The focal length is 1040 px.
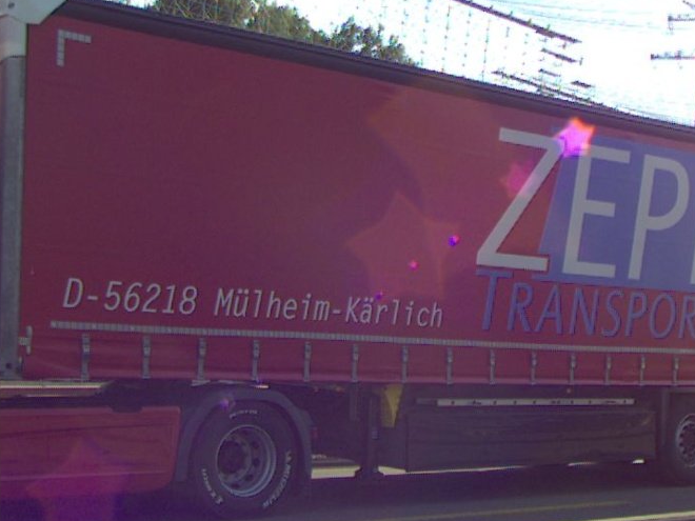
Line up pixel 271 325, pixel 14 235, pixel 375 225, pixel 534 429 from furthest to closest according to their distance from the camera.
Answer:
pixel 534 429 → pixel 375 225 → pixel 271 325 → pixel 14 235

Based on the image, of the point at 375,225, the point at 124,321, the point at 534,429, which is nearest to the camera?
the point at 124,321

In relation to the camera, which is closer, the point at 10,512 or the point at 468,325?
the point at 10,512

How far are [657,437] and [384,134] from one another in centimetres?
491

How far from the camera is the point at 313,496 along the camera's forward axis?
950 centimetres

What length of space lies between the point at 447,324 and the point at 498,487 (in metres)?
1.85

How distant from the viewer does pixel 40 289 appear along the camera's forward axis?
770 cm

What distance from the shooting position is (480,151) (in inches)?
408

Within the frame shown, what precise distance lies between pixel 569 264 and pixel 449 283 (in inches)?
65.2

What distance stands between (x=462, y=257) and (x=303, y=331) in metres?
1.98

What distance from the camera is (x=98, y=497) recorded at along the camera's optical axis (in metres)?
9.23

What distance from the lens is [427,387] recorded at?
1056 centimetres

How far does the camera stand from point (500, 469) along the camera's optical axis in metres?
12.3

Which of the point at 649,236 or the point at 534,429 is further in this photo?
the point at 649,236

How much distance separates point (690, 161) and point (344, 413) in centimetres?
530

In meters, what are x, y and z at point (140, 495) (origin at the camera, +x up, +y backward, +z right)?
(-2.11, -9.49, -1.94)

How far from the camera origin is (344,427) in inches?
404

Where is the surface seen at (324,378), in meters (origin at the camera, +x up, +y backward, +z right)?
(-1.07, -9.76, -0.22)

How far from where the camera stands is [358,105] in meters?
9.55

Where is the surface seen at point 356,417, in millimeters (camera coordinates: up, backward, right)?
(-1453, -9917, 84)

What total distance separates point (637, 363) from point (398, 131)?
13.1 ft

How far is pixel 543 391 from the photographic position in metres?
11.5

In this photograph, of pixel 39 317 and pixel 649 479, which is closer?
pixel 39 317
